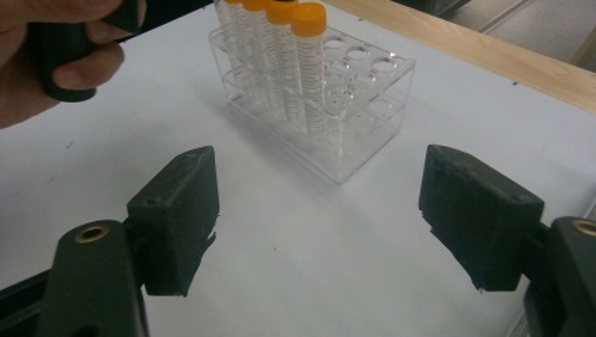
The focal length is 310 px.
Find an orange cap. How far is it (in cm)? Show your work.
Position in the image: (309, 16)
Edge pixels: (291, 20), (325, 20)
Span in the image = 325 - 291 = 34 px
True span ≈ 1.9 cm
Distance from the camera = focal length × true span / span in the image = 310 × 1.9 / 34 = 17.3 cm
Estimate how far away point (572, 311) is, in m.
0.055
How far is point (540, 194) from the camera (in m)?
0.225
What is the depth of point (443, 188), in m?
0.091
